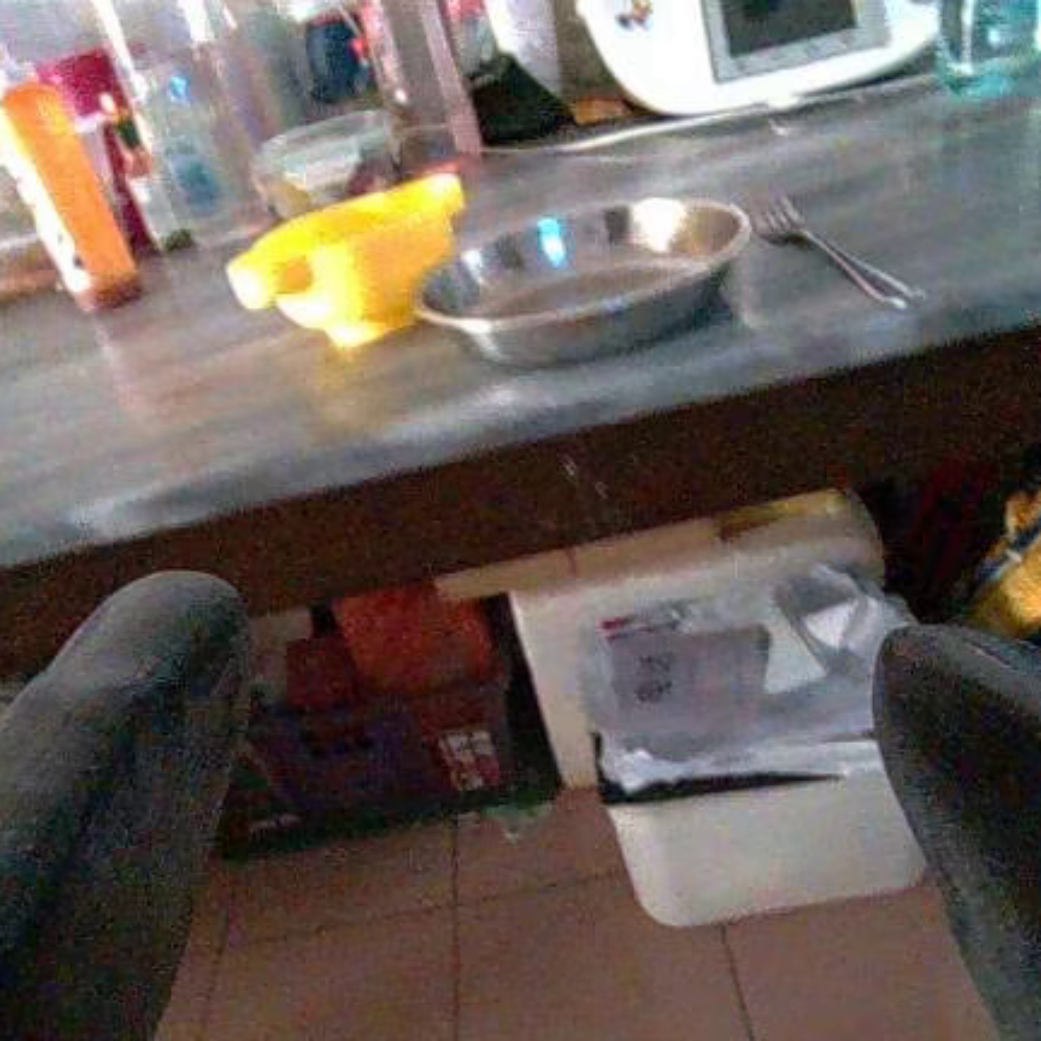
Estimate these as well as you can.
Q1. If the picture stays fixed, which way must the frame move to put the orange bottle located at (x=30, y=121) in the centre, right or left?
[A] left
[B] right
A1. [A] left

Q2. Which side of the image has the orange bottle located at (x=30, y=121) in it, right or left?
[A] left
[B] right
A2. [A] left

